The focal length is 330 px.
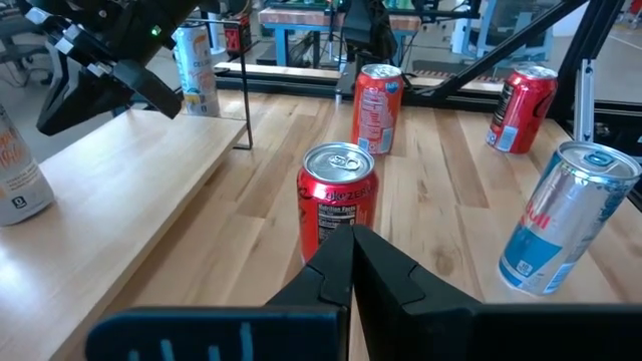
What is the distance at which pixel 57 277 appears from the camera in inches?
9.94

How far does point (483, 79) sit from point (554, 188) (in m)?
0.518

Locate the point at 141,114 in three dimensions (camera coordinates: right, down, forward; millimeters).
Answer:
(-280, -106, 498)

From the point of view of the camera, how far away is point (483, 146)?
0.527m

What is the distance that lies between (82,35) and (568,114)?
73.4cm

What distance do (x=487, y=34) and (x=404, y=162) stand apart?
2.491m

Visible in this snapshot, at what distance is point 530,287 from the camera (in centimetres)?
29.6

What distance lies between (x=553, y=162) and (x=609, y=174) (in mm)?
35

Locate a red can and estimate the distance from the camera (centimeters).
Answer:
(338, 196), 23.4 centimeters

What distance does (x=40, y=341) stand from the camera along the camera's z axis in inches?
8.31

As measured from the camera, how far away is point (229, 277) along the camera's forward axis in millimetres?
312

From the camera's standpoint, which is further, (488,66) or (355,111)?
(488,66)

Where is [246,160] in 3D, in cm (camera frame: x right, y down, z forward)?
(-11.4, -3.3, 48.1)

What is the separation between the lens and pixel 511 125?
478 millimetres

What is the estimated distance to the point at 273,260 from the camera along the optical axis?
1.083ft

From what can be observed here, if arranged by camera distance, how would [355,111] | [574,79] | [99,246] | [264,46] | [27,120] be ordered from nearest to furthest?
[99,246]
[355,111]
[574,79]
[27,120]
[264,46]

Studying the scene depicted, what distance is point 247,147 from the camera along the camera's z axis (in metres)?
0.507

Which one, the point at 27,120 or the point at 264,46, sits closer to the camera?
the point at 27,120
